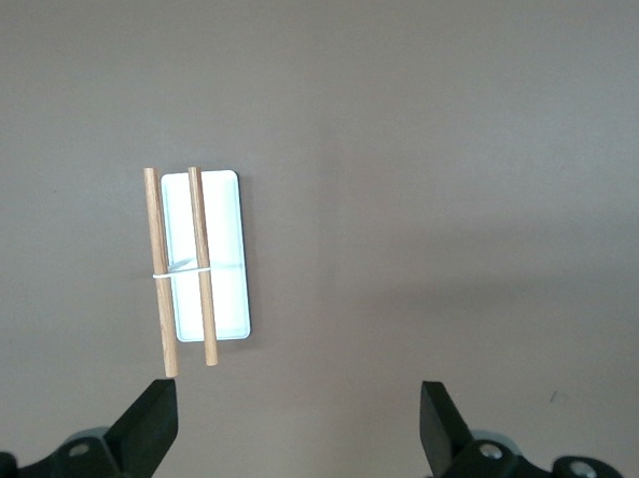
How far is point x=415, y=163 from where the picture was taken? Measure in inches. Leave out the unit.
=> 23.0
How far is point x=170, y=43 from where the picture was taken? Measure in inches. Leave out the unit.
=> 22.6
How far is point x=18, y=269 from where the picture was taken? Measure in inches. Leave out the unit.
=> 23.5
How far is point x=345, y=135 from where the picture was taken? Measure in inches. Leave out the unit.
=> 22.9
